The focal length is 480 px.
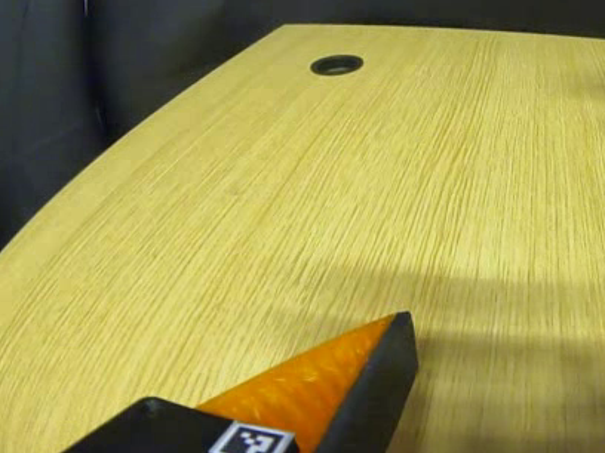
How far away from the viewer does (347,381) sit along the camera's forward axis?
0.129 meters

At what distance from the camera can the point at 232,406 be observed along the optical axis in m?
0.116

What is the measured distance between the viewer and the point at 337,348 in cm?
14.5

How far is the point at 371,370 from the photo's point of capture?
5.31 inches

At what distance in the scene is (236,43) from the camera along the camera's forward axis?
0.668 metres

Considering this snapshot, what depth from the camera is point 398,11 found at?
1.758 feet

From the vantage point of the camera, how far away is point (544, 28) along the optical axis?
18.55 inches

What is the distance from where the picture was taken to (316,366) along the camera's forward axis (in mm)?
136
